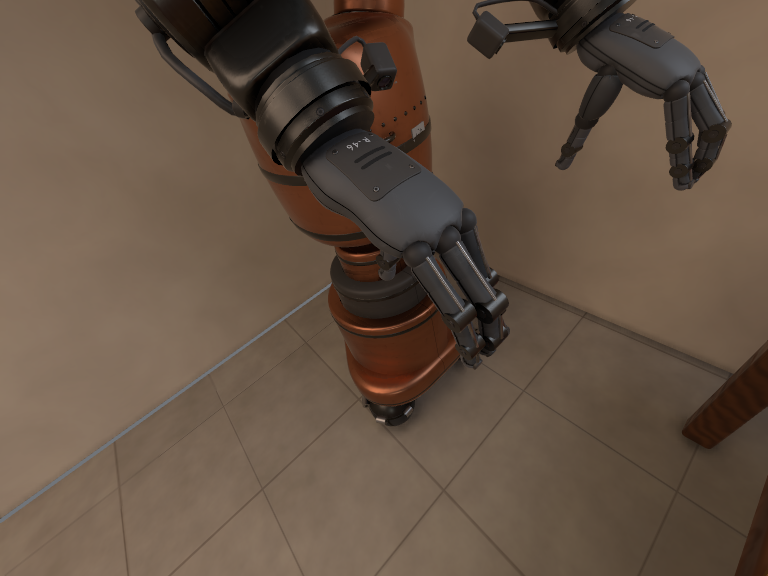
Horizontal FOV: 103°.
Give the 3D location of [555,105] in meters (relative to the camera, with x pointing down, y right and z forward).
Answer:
(-0.564, 0.530, 0.948)

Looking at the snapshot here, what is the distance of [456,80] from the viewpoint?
1.140 m

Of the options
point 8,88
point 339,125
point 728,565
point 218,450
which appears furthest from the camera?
point 218,450

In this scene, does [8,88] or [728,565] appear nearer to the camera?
[728,565]

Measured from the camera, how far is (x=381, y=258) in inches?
9.10

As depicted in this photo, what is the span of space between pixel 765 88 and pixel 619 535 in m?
1.098

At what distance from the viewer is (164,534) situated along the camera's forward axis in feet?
3.467

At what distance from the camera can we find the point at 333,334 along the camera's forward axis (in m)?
1.550

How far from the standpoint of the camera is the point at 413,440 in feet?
3.597

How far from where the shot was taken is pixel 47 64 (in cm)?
86.0

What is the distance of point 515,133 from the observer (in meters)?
1.091

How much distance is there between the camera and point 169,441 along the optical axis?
1.316 meters

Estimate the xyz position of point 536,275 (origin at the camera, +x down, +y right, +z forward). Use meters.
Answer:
(-0.057, 0.696, 1.401)

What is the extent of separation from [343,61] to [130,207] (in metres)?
1.321

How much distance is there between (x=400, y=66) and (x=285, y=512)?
1279 millimetres

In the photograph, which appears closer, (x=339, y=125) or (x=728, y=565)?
(x=339, y=125)

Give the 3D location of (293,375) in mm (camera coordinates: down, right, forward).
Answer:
(405, -419, 1421)

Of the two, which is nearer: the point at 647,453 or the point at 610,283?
the point at 647,453

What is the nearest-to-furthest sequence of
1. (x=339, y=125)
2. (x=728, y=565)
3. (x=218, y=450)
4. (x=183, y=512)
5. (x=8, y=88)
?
1. (x=339, y=125)
2. (x=728, y=565)
3. (x=8, y=88)
4. (x=183, y=512)
5. (x=218, y=450)

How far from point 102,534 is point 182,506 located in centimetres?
29.8

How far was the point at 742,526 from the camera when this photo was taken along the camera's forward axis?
772mm

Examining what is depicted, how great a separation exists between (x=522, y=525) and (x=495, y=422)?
0.290 meters

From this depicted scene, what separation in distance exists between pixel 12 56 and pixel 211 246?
71.6cm
